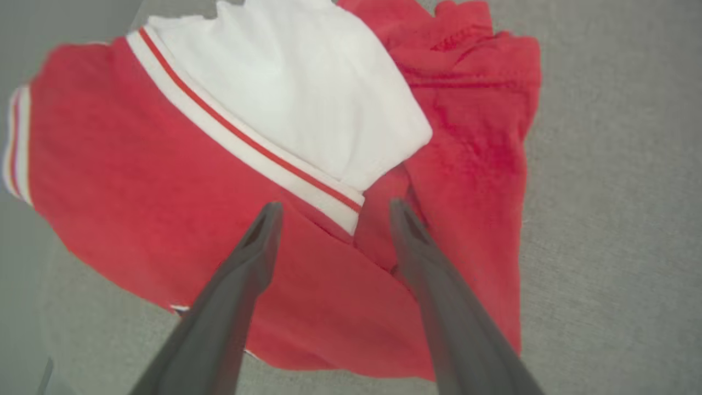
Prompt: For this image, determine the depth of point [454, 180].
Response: 5.1 inches

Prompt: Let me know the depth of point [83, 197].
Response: 5.7 inches

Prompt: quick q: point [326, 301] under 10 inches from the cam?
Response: Yes

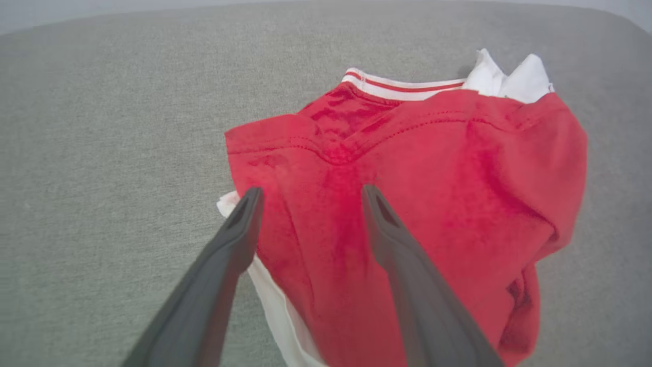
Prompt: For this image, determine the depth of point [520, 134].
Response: 6.5 inches

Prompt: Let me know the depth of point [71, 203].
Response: 6.8 inches

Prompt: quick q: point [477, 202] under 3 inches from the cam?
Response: No

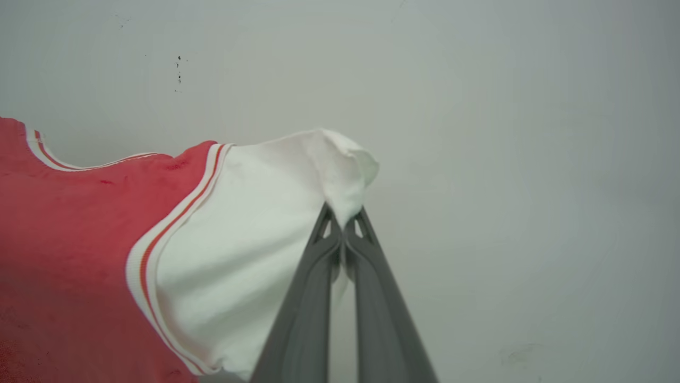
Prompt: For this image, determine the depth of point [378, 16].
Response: 13.4 inches

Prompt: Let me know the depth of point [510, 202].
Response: 15.1 inches

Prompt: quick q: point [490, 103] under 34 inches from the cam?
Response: Yes

